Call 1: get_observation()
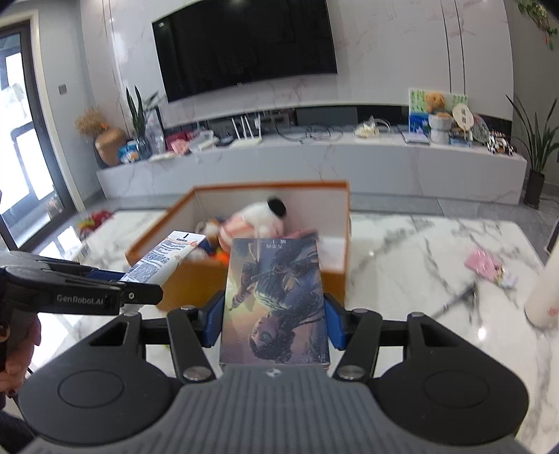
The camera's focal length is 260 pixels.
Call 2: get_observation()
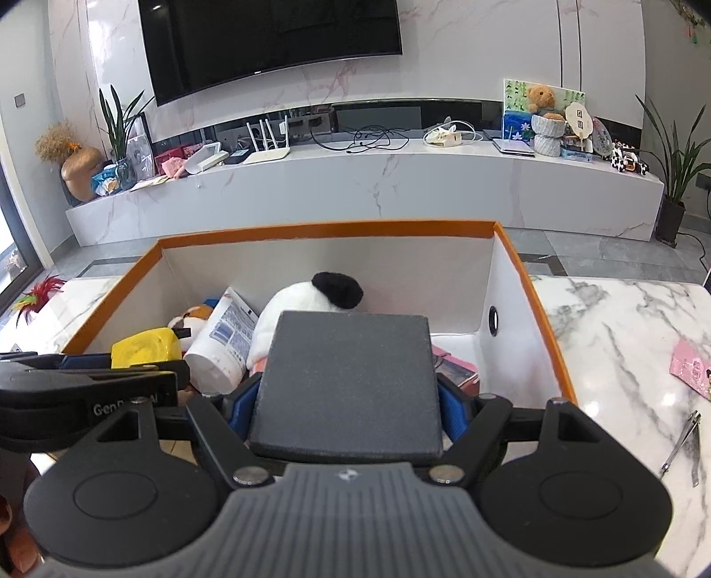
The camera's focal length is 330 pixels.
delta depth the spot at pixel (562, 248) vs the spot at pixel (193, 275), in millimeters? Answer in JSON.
{"estimate_mm": 803}
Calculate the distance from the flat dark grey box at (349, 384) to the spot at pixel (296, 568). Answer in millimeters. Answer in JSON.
{"estimate_mm": 81}
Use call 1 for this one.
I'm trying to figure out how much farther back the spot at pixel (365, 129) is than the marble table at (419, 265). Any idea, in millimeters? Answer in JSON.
{"estimate_mm": 982}
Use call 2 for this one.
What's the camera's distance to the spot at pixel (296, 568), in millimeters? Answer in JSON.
{"estimate_mm": 34}
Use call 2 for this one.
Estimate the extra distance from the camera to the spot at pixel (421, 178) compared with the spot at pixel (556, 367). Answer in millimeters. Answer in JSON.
{"estimate_mm": 1064}
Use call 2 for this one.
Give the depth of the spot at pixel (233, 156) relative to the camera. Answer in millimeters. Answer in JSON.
{"estimate_mm": 1348}
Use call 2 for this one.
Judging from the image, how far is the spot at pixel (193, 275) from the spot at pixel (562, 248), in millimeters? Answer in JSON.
{"estimate_mm": 1265}
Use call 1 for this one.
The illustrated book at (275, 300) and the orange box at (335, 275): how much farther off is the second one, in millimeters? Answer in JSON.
{"estimate_mm": 121}
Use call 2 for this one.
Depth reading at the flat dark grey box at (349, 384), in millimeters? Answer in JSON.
{"estimate_mm": 114}
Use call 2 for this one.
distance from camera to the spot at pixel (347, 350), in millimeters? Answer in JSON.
{"estimate_mm": 125}
